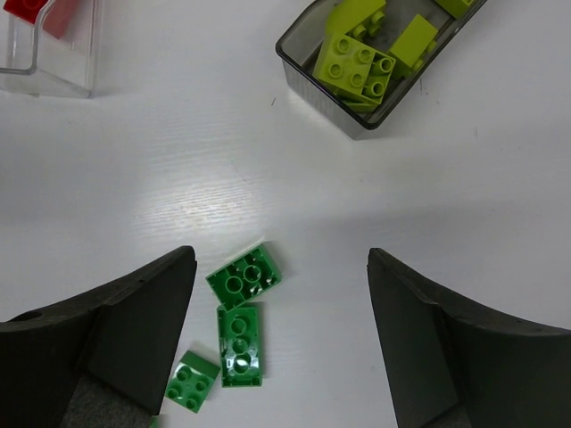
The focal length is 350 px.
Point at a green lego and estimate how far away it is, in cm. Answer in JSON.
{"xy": [189, 387], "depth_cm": 26.6}
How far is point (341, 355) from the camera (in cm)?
28.1
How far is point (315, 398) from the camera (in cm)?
28.2
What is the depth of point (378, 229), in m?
0.276
